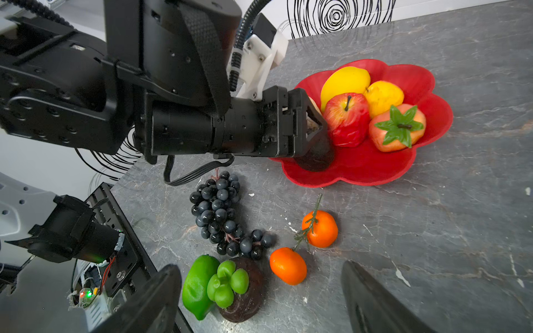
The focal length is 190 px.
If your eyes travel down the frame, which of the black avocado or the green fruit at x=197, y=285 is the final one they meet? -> The green fruit
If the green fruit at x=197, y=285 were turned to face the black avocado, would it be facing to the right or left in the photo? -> Right
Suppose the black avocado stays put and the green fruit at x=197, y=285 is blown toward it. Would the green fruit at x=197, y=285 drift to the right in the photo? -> Yes
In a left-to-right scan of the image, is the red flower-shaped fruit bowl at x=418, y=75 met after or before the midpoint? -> After
